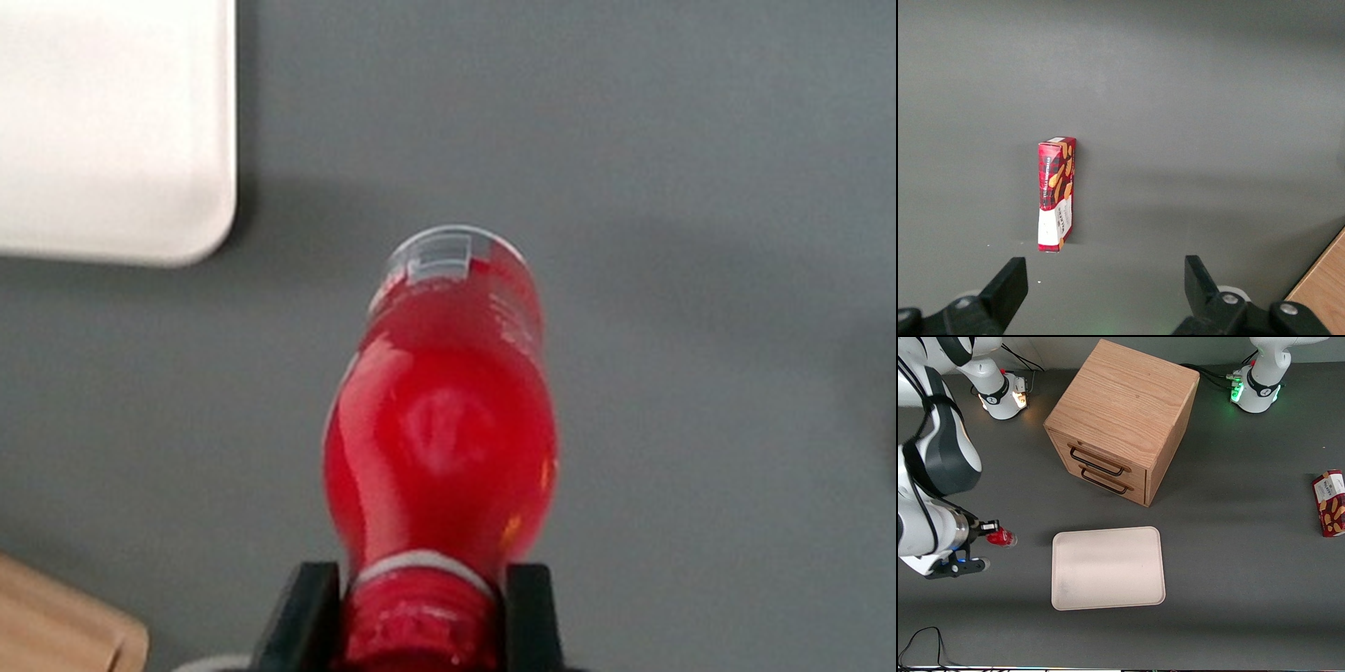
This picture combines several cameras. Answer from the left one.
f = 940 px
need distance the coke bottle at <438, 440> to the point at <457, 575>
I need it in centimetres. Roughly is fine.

My estimate is 4 cm.

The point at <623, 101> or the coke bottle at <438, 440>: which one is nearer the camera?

I'd say the coke bottle at <438, 440>.

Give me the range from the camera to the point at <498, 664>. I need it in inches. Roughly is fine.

The depth is 5 in.

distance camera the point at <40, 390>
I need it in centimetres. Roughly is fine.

It's roughly 49 cm from the lens.

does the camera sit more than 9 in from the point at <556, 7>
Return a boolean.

true

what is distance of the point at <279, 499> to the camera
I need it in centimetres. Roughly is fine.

Estimated at 53 cm.

